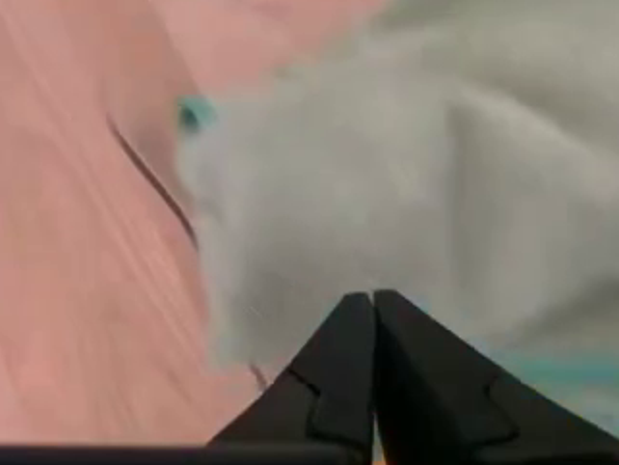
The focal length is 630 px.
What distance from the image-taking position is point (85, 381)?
0.889 feet

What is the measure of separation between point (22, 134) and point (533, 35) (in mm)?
239

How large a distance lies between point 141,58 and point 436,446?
268 millimetres

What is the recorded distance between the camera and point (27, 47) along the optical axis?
1.028 ft

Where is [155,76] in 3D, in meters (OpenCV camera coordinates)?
(-0.073, -0.074, 0.292)

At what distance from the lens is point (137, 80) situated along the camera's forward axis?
0.964 feet

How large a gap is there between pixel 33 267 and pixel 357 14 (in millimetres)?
187

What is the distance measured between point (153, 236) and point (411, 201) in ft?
0.384

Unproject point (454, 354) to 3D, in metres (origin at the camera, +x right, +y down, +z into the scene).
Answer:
(0.018, 0.015, 0.080)

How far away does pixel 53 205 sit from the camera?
29.2 centimetres

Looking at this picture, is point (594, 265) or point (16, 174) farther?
point (16, 174)

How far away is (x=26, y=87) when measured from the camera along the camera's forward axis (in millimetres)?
309

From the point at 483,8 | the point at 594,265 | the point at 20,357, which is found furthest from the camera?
the point at 20,357

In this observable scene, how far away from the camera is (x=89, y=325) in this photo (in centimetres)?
27.5

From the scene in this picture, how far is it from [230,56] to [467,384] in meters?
0.241

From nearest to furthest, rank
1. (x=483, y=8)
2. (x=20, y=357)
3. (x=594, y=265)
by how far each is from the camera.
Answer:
(x=594, y=265)
(x=483, y=8)
(x=20, y=357)

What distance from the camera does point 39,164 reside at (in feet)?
0.977

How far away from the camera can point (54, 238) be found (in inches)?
11.33

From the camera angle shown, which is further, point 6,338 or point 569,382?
point 6,338

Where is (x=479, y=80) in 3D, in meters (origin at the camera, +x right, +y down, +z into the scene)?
(0.066, -0.060, 0.242)

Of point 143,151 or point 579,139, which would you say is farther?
point 143,151

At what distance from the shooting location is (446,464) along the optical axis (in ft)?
0.217

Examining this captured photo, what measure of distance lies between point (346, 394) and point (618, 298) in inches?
7.38
